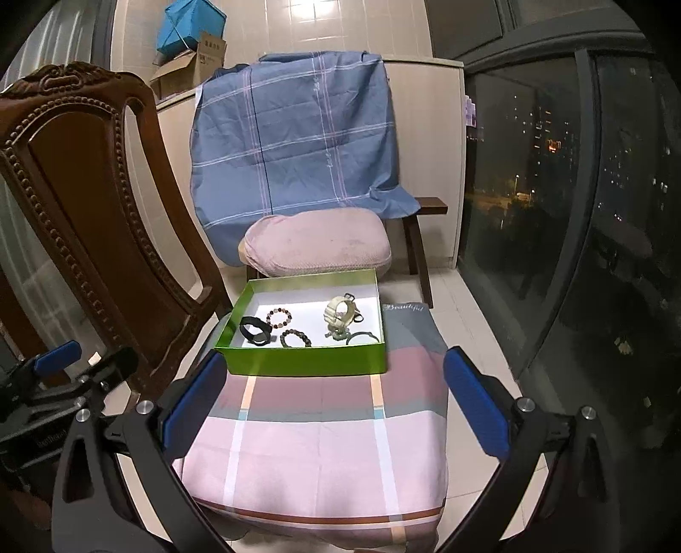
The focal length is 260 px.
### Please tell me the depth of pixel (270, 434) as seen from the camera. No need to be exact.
Somewhere near 32 cm.

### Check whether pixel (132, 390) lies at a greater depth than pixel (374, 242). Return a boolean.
False

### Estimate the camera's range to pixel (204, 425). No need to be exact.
About 33 cm from the camera.

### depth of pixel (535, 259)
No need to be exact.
I'd say 68 cm.

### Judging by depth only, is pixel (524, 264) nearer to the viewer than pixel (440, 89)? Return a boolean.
True

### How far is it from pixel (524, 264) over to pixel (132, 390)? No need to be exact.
Just about 110 cm.

